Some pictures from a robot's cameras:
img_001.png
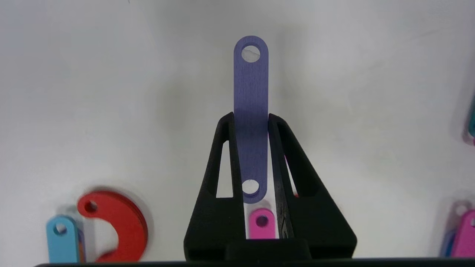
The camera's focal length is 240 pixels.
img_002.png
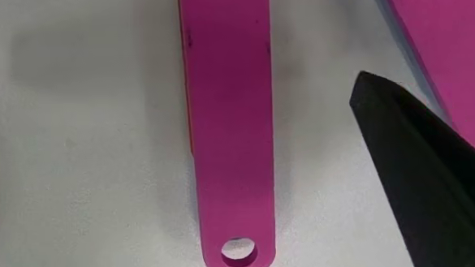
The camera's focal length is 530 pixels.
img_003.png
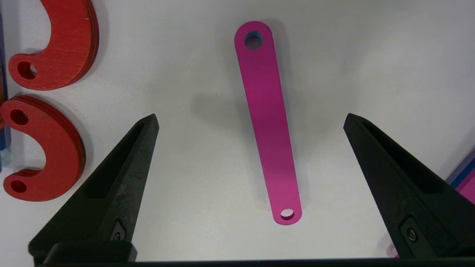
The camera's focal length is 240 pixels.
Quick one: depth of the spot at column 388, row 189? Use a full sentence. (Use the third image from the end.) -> The spot at column 388, row 189 is at a depth of 19.1 cm.
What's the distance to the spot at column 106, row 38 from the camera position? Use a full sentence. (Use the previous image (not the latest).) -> The scene depth at the spot at column 106, row 38 is 12.7 cm.
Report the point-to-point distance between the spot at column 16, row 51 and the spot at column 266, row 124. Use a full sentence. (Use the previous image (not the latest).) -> Measured point to point, the spot at column 16, row 51 and the spot at column 266, row 124 are 6.5 cm apart.
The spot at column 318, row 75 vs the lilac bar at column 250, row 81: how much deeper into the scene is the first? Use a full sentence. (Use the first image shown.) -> How much farther the spot at column 318, row 75 is than the lilac bar at column 250, row 81 from the camera: 6.1 cm.
